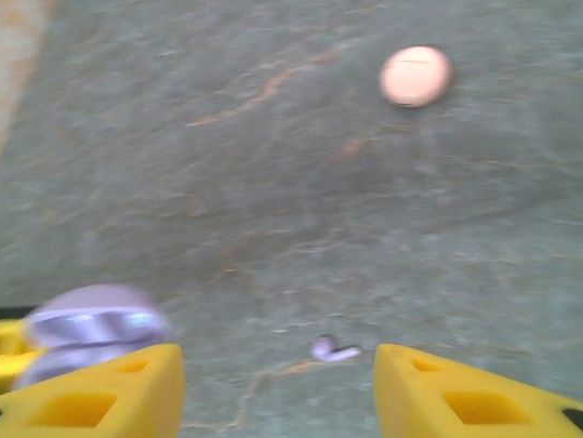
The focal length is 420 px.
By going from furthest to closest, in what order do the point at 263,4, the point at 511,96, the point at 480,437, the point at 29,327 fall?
the point at 263,4
the point at 511,96
the point at 29,327
the point at 480,437

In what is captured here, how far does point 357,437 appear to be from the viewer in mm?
290

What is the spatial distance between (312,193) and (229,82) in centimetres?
16.6

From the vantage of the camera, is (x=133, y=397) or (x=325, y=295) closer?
(x=133, y=397)

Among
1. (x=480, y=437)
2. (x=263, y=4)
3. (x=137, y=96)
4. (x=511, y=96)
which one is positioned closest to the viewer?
(x=480, y=437)

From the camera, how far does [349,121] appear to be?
0.362 metres

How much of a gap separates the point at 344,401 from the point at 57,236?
0.380 m

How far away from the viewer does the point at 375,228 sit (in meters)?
0.326

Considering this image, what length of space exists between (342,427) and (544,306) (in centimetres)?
15.4

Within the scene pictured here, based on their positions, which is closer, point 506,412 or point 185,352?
point 506,412

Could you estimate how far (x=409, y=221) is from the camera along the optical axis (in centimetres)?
31.7

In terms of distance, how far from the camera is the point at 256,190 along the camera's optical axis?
1.256ft

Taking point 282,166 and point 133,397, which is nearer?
point 133,397

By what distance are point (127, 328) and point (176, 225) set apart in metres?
0.273

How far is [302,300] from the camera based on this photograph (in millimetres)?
335

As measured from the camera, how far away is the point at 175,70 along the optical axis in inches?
18.91

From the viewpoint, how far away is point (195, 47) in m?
0.477

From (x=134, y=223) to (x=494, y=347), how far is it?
34.5 cm

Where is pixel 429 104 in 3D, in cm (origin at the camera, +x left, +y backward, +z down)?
(-11.0, -33.5, -9.1)

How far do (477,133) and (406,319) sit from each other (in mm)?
145

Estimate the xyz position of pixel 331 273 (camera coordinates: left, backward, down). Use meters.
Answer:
(-0.031, -0.331, 0.042)

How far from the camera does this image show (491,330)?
0.275 metres

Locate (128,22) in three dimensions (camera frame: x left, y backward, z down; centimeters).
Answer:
(22.1, -55.3, -26.7)
